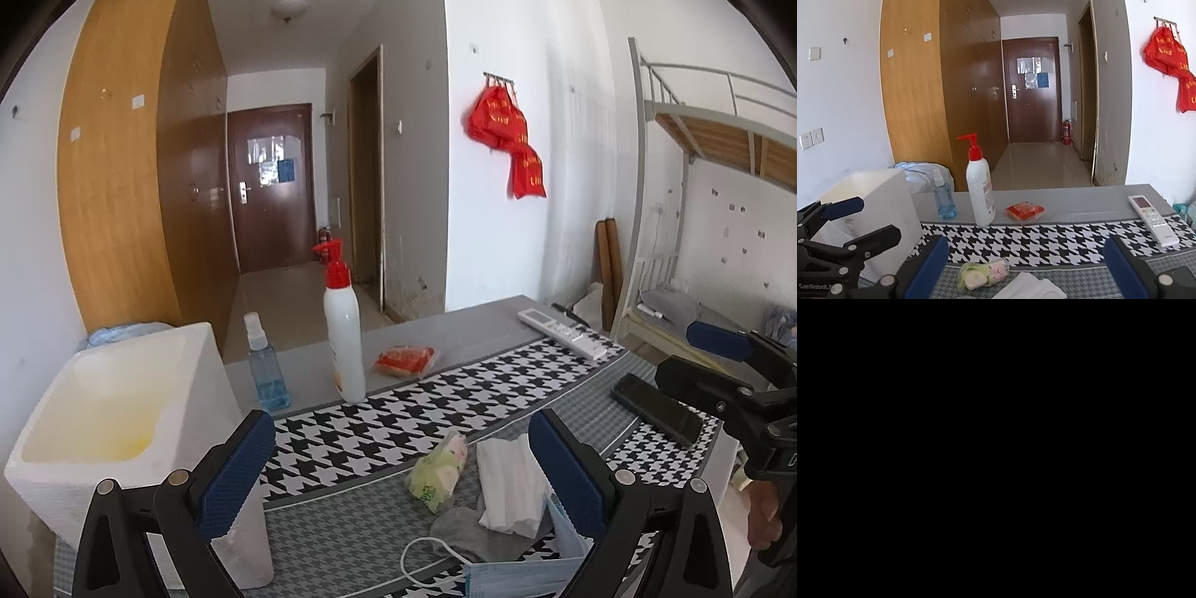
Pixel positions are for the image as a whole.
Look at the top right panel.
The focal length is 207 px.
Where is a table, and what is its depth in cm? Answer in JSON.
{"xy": [1079, 198], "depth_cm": 51.7}
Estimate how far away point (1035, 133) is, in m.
3.822
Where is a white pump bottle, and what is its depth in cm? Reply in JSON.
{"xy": [980, 186], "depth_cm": 39.8}
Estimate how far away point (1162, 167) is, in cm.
125.5
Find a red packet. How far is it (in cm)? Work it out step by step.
Pixel: (1025, 211)
Endpoints: (1006, 215), (1044, 207)
Span in pixels = √((1044 − 1006)² + (215 − 207)²) = 39 px
Actual span ≈ 8.5 cm
Distance = focal length × actual span / span in pixels = 207 × 8.5 / 39 = 45.1 cm
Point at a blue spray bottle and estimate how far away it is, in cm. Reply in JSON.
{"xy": [943, 198], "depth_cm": 44.8}
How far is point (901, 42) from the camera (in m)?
1.082
